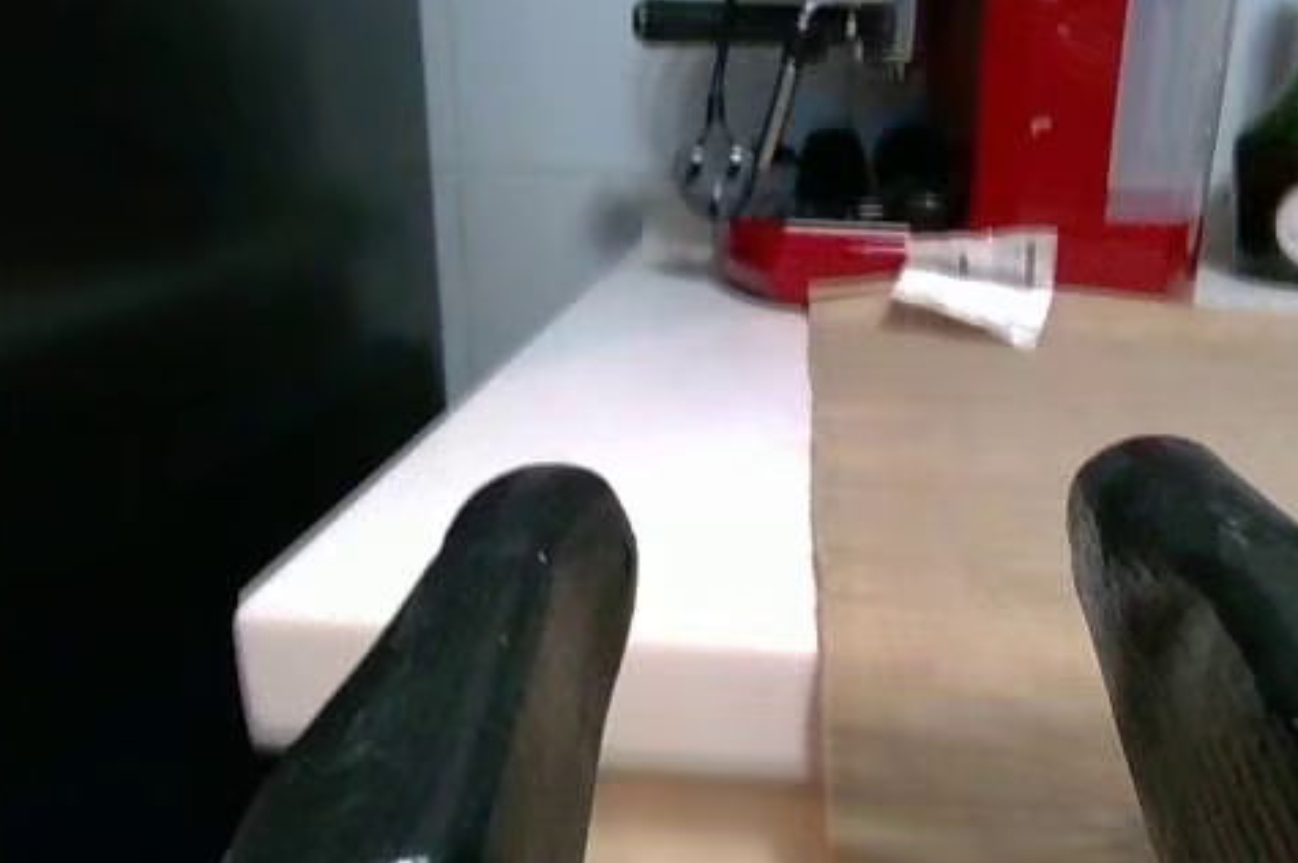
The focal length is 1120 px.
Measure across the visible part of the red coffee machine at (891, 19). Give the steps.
Actual size ≈ 31.2 cm
Edges: (635, 19), (1231, 19)
Size in the image = 1231 - 635 = 596 px
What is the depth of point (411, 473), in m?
0.328
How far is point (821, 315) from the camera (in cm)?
53.2
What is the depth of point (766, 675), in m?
0.254
